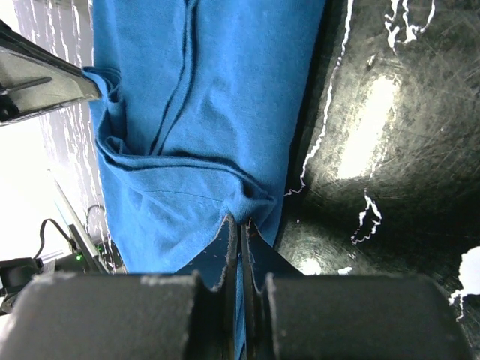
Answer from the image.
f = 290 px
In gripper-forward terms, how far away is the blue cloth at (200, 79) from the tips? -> 6.0 cm
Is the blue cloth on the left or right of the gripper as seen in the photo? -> Left
